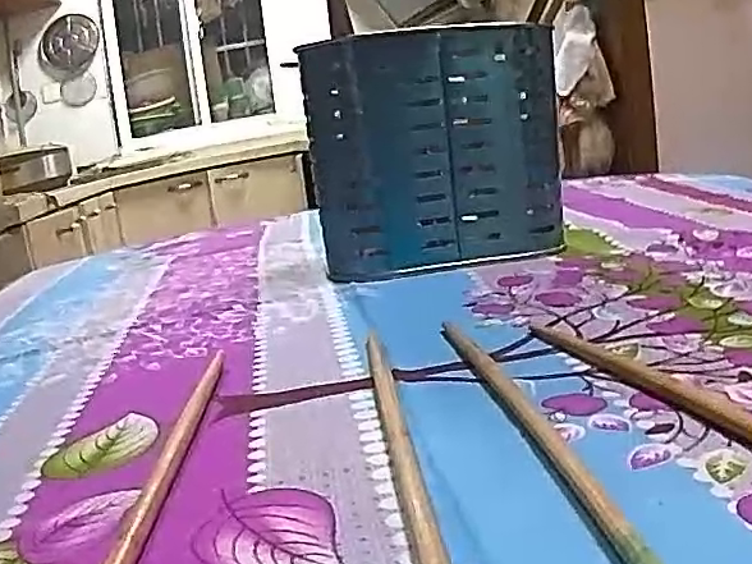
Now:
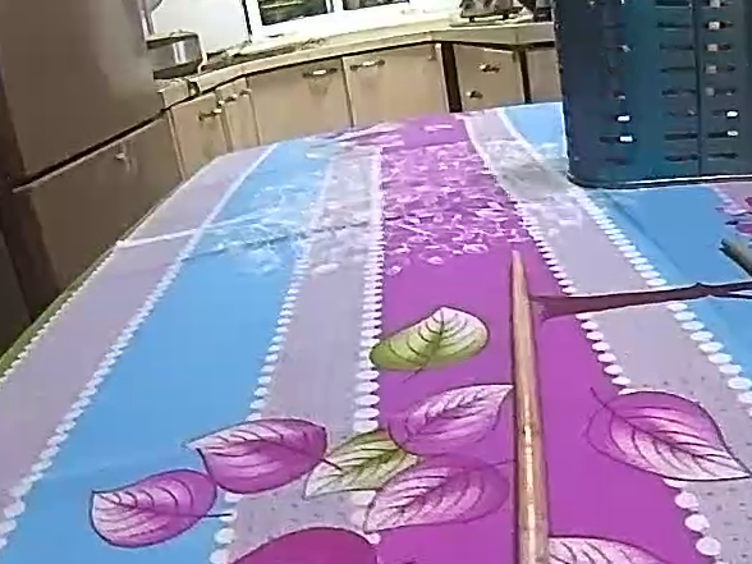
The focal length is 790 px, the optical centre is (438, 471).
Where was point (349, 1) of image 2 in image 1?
[217, 113]
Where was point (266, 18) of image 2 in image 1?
[136, 131]
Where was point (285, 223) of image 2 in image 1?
[48, 335]
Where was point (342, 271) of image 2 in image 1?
[66, 382]
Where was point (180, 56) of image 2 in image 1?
[51, 170]
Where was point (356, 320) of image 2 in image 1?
[50, 430]
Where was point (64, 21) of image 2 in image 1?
out of view
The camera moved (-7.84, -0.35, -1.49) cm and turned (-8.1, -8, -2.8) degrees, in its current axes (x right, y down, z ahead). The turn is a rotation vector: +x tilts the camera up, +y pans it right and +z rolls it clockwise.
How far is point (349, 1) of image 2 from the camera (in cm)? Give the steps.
In image 1: (217, 113)
Lens distortion: too large to triangulate
Depth ≈ 322.4 cm
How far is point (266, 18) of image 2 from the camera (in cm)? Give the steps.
In image 1: (136, 131)
Lens distortion: too large to triangulate
Depth ≈ 317.9 cm
